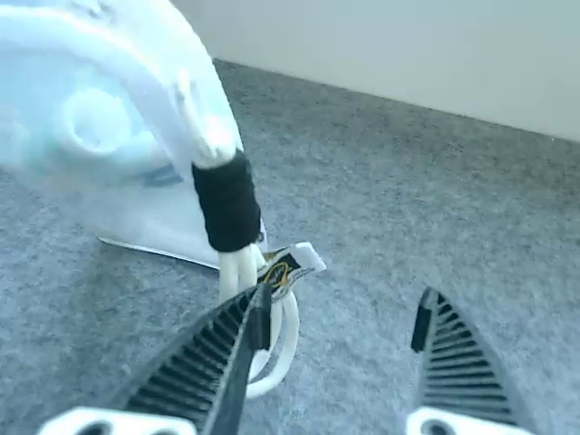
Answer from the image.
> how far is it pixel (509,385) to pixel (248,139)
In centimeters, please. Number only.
33.1
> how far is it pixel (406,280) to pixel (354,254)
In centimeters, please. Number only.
4.1
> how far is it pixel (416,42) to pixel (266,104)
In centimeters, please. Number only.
16.6
